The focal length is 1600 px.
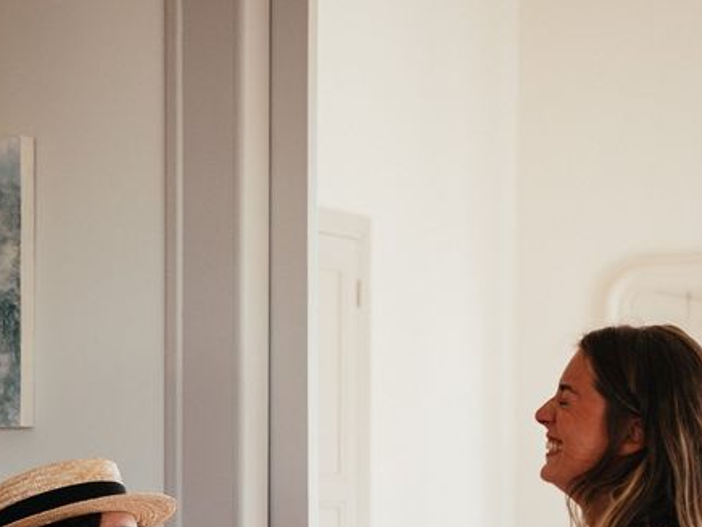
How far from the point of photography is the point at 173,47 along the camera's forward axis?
9.50 feet

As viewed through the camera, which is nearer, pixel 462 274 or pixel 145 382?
pixel 145 382

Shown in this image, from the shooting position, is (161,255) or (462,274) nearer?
(161,255)

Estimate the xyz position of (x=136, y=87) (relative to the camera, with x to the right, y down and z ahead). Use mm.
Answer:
(-393, -321, 2929)

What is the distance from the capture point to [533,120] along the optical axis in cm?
624

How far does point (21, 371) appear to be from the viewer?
2940 millimetres

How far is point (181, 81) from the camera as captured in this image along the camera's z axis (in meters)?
2.89

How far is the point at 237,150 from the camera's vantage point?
9.25 feet

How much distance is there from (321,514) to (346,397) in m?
0.39

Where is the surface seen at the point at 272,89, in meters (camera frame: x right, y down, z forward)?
(-0.14, -0.31, 2.91)

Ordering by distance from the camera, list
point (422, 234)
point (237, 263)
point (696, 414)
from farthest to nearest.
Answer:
point (422, 234), point (237, 263), point (696, 414)

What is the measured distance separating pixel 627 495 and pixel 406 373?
3.29 meters

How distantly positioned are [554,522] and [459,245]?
3.75ft

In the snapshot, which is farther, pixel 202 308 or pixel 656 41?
pixel 656 41

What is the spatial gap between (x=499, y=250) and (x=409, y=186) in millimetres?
845

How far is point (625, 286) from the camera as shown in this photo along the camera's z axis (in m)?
5.89

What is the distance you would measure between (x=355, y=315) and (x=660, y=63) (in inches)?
65.2

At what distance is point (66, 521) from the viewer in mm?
2206

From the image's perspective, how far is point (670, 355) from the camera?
7.12ft

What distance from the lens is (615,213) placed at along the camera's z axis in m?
6.02

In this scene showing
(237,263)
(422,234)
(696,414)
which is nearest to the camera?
(696,414)

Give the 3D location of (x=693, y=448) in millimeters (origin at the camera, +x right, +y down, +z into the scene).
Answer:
(453, 245, 2130)

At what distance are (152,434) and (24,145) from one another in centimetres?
59
